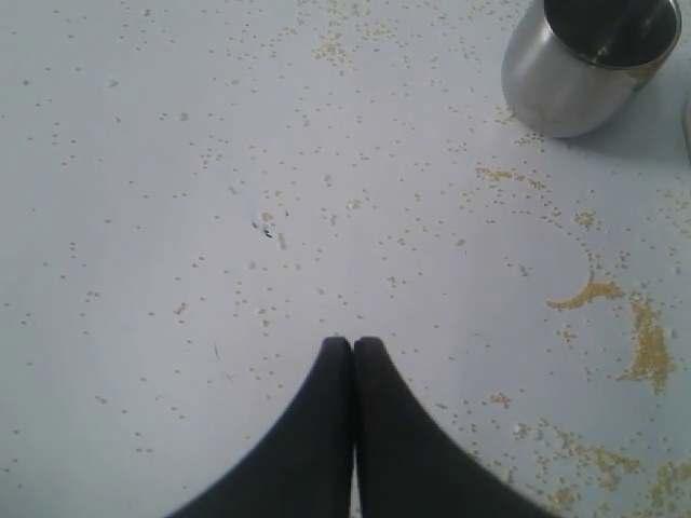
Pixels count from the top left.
Where along the depth axis is the spot at pixel <165, 398>, counting from the camera?
A. 51 cm
B. 98 cm
C. 27 cm
D. 188 cm
C. 27 cm
Estimate the true distance between the spot at pixel <586, 373> and the spot at pixel <165, 398>.
A. 42 cm
B. 21 cm
C. 11 cm
B. 21 cm
Hey, which is nearer the camera, the spot at pixel <488, 83> or the spot at pixel <100, 307>?
A. the spot at pixel <488, 83>
B. the spot at pixel <100, 307>
B. the spot at pixel <100, 307>
Depth reading at the spot at pixel <46, 112>?
A. 32 cm
B. 65 cm
A. 32 cm
Kindly provide the distance between the spot at pixel <554, 364> and the spot at pixel <573, 475>.
A. 5 cm
B. 3 cm
A. 5 cm
